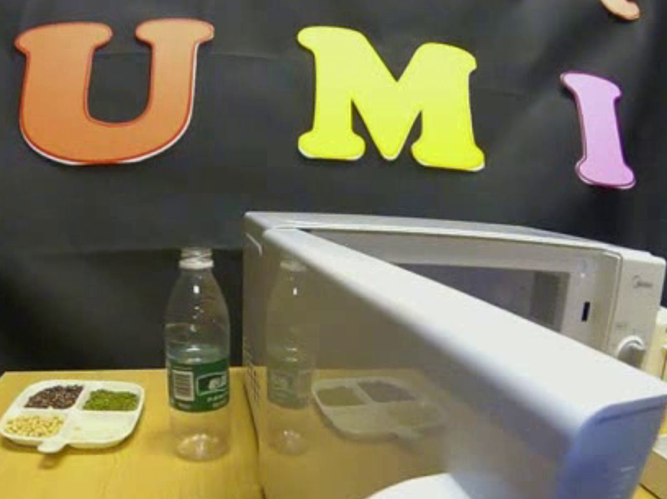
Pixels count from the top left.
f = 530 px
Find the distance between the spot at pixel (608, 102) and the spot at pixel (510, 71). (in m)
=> 0.248 metres
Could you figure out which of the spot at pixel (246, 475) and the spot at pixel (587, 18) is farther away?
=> the spot at pixel (587, 18)
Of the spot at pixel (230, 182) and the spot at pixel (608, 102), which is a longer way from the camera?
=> the spot at pixel (608, 102)
